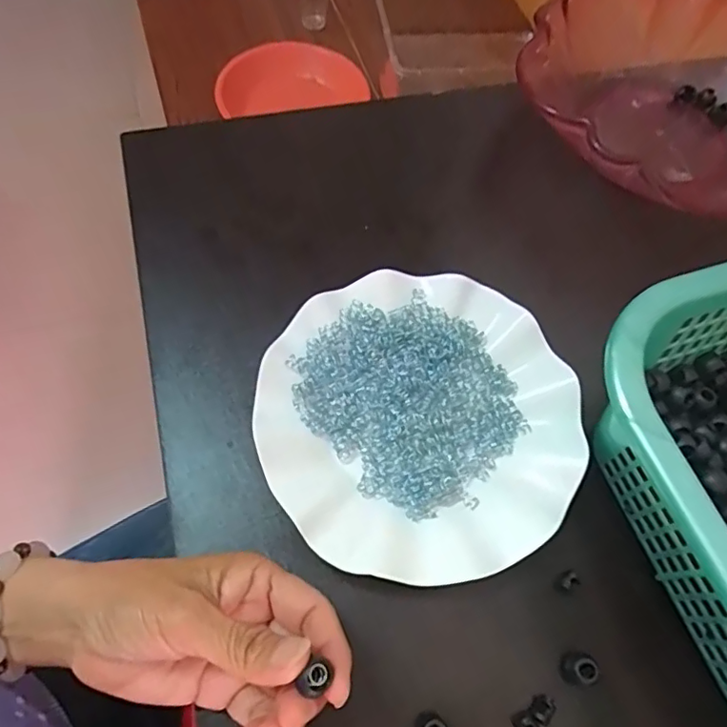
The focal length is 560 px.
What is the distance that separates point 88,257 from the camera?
1.276m

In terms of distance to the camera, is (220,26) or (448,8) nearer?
(220,26)

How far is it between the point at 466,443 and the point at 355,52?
2.426 ft

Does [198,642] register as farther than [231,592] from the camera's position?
No

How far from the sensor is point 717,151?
0.464 metres

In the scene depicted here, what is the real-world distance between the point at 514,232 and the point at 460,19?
68.8 centimetres

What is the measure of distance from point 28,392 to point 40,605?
1010 millimetres

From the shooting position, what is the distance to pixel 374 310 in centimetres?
35.1

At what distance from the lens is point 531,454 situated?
0.327 meters

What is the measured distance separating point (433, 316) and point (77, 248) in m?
1.174

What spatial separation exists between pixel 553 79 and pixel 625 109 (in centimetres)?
6.9

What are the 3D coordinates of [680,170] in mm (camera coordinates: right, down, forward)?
(246, -149, 451)

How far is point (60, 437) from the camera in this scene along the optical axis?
1150 mm

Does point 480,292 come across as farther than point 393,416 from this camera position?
Yes

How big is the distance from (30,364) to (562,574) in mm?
1121

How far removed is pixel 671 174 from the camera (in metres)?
0.447

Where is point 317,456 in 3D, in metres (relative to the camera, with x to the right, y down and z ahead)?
(-0.026, 0.054, 0.317)

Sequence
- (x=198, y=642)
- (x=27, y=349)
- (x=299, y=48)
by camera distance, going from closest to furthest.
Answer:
(x=198, y=642) < (x=299, y=48) < (x=27, y=349)

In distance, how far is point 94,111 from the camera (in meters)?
1.054

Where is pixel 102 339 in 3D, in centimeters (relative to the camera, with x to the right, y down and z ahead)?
(-55.7, -4.9, 118.1)

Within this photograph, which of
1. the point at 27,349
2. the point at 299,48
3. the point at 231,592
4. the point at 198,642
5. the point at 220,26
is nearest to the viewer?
the point at 198,642

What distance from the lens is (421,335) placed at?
1.143ft

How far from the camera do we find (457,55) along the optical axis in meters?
0.824
